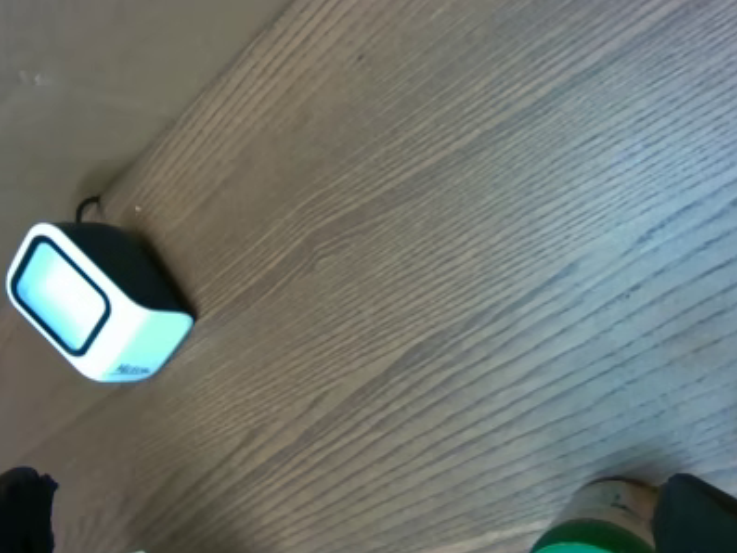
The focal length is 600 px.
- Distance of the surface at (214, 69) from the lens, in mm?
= 457
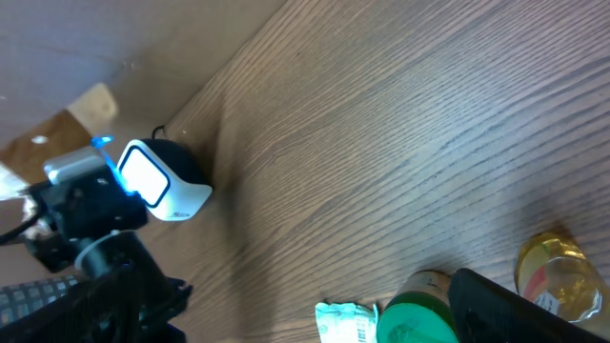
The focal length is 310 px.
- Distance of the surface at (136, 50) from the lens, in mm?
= 375
